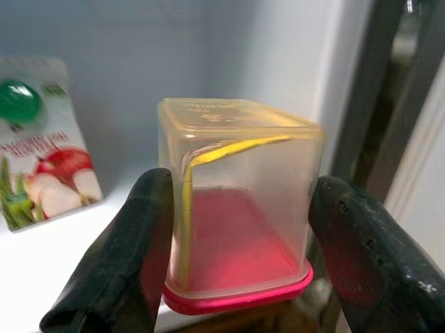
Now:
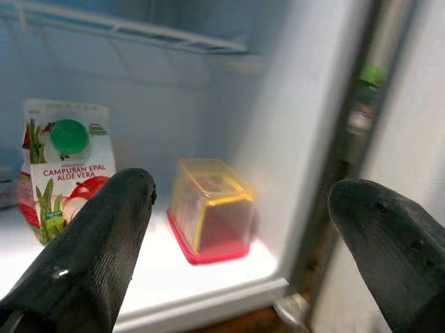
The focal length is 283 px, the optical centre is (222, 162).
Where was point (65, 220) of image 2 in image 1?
[31, 201]
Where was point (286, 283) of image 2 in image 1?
hidden
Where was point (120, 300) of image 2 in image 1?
on the gripper
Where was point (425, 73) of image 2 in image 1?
out of view
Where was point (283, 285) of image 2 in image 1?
hidden
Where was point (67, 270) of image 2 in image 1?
on the gripper
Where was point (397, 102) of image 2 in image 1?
out of view
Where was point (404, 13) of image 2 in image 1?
out of view
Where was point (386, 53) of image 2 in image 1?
out of view
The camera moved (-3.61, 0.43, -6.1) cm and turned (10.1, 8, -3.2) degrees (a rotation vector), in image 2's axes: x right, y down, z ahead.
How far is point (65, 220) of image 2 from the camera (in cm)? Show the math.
Same point in image 1: (31, 201)
Lens distortion: small
With the camera's turn undone = (31, 201) rotated by (-10.1, -8, 3.2) degrees = (-47, 248)
Parallax in x = -47 - 65 = -112 px
Pixels from centre = -47 - 222 = -269 px
Depth = (focal length * move right - pixels from centre * move ahead) / parallax = (283 * (-3.61) - (-269) * (-6.1)) / (-112) = (-1021.63 - 1640.9) / (-112) = -2662.53 / (-112) = 23.8 cm
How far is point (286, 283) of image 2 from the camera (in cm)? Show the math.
Same point in image 1: hidden, so can't triangulate
Estimated depth ≈ 24.8 cm
